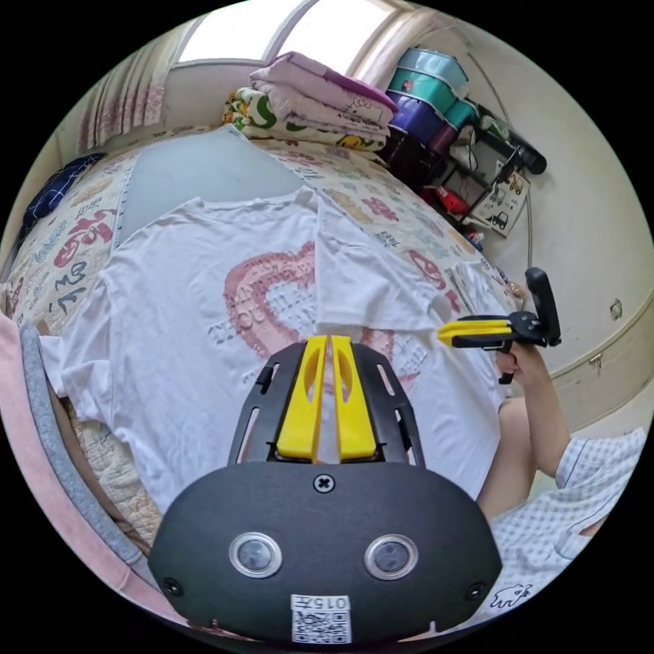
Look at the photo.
### Please compute the straight-line distance between pixel <261, 402> and pixel <462, 409>. [metres] Leave out the unit.
0.349

### Estimate how far pixel <223, 278> lies from pixel <383, 197> in the physical scene. [metres] Leave out the unit.
0.709

### What is the Euclidean distance between pixel <374, 219> and pixel <281, 195>? [metres] Leave out the unit.
0.271

### What's the depth to pixel <223, 278>? [metres] Leave out the unit.
0.220

### Find the depth of pixel <383, 197>. [metres] Leave out the unit.
0.622

### nearer the camera? pixel <261, 402> or pixel <374, 219>
pixel <261, 402>

### quick check: pixel <182, 375> or pixel <281, 195> closer to cam?
pixel <182, 375>

### Does pixel <462, 409> fall at a range of less than 0.15 m from the camera? Yes or no?
no

